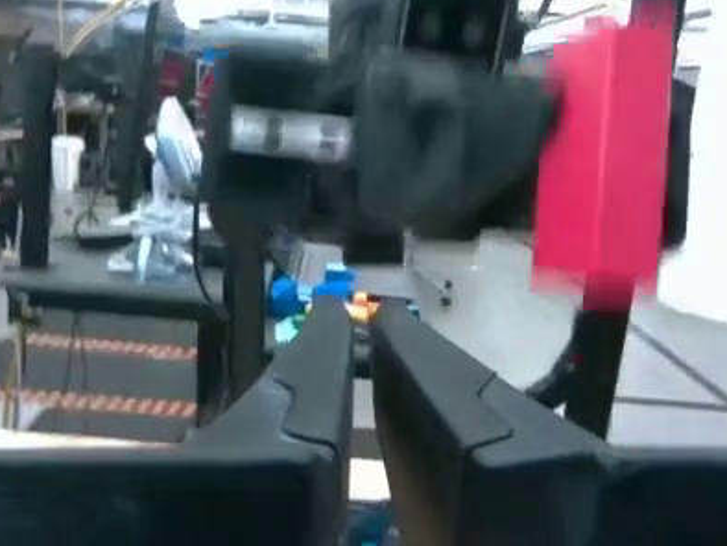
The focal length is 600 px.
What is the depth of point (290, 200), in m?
0.22
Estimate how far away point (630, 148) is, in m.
0.12
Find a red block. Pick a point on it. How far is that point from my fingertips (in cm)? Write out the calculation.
Where the fingertips would meet: pixel (363, 324), depth ≈ 11.0 cm
Red block: pixel (604, 159), depth ≈ 12.5 cm
Ahead = object depth - fingertip depth = 12.5 - 11.0 = 1.5 cm
Right of the fingertips ≈ 5.2 cm
Down from the fingertips ≈ -3.2 cm
Distance = √(ahead² + right² + down²) = √(1.5² + 5.2² + (-3.2)²) = 6.3 cm
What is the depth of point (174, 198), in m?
1.06
